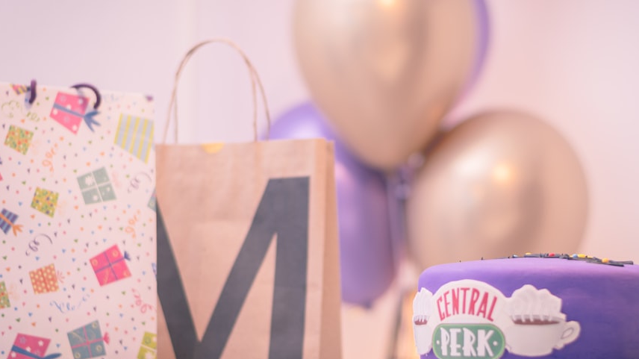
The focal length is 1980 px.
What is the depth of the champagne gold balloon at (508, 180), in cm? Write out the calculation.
Edge pixels: (408, 198), (589, 198)
Real size ≈ 17.6 cm
Size in pixels = 589 − 408 = 181 px
Distance from the camera = focal length × real size / size in pixels = 1980 × 17.6 / 181 = 192.5 cm
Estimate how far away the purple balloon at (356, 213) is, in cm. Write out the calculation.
Edge pixels: (304, 102), (386, 290)
Real size ≈ 22.1 cm
Size in pixels = √((386 − 304)² + (290 − 102)²) = 205 px
Distance from the camera = focal length × real size / size in pixels = 1980 × 22.1 / 205 = 213.5 cm
